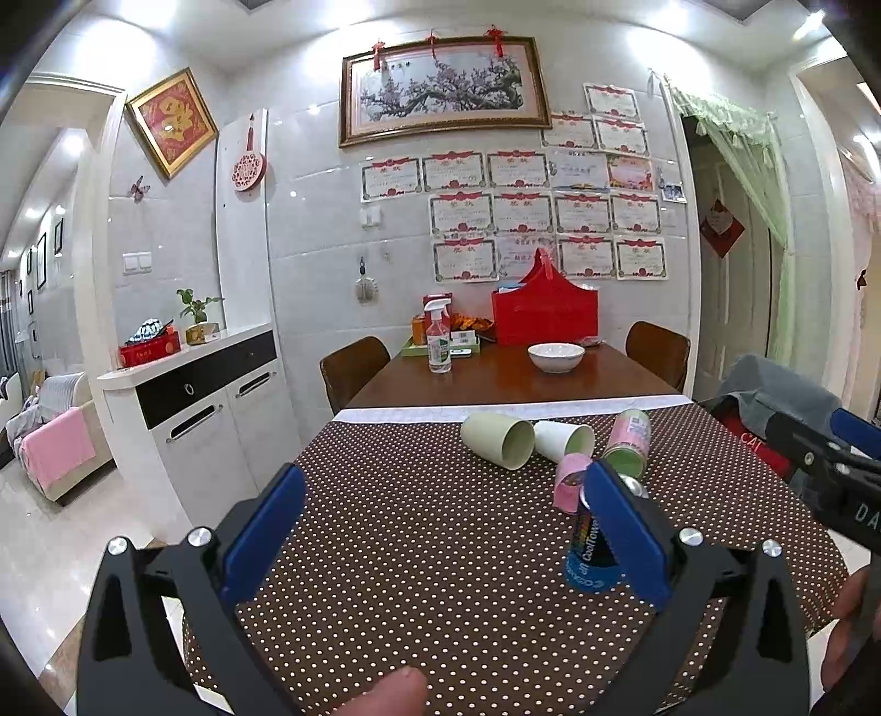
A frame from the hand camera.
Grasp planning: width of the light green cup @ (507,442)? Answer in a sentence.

The estimated width of the light green cup @ (507,442) is 7.4 centimeters.

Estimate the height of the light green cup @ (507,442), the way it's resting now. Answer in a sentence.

In this pose, the height of the light green cup @ (507,442) is 7.8 centimeters.

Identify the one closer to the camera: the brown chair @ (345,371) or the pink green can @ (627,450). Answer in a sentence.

Depth-wise, of the brown chair @ (345,371) and the pink green can @ (627,450), the nearer is the pink green can.

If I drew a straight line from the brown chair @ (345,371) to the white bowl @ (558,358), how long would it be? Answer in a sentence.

Taking depth into account, the brown chair @ (345,371) and the white bowl @ (558,358) are 65.7 centimeters apart.

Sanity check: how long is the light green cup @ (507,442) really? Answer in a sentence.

The maximum extent of the light green cup @ (507,442) is roughly 12.3 centimeters.

